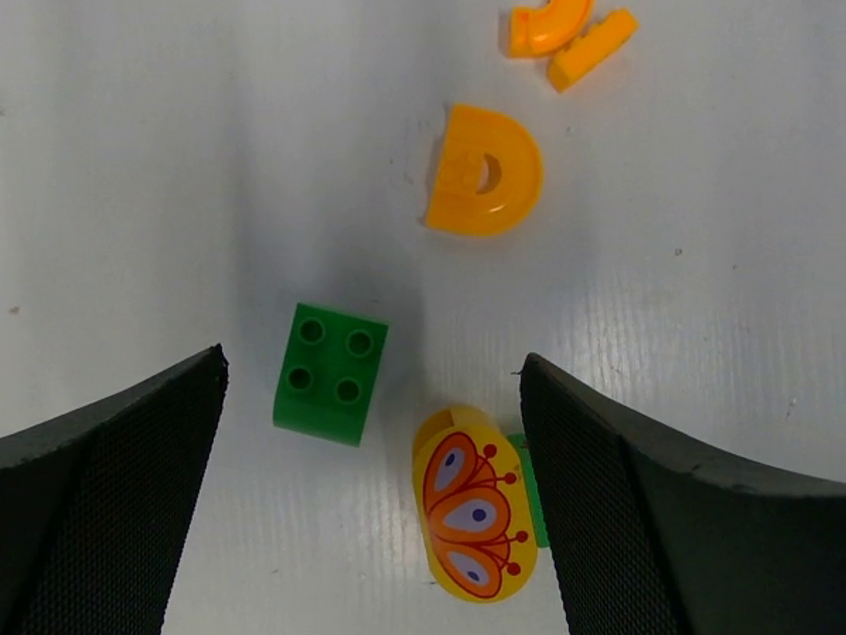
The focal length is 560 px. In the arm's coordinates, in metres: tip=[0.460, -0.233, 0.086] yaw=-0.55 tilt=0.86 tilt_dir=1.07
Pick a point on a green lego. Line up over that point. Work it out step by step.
Green lego: at (334, 348)
Going straight down, the gripper lands at: (381, 350)
Offset right in the picture ≈ -0.015 m
Offset up in the picture ≈ 0.000 m
Picture right, in the arm's axes = (cos(yaw), sin(yaw)) = (cos(-0.55), sin(-0.55)) = (0.853, -0.523)
Picture up, in the arm's axes = (-sin(yaw), cos(yaw)) = (0.523, 0.853)
Move = offset right · picture right + offset up · picture up = -0.015 · (0.853, -0.523) + 0.000 · (0.523, 0.853) = (-0.013, 0.008) m
New position = tip + move = (0.460, -0.233) + (-0.013, 0.008) = (0.447, -0.225) m
Distance to move = √((-0.013)² + 0.008²) = 0.015 m
Lined up before the move (within 0.02 m)? 0.015 < 0.02, so yes
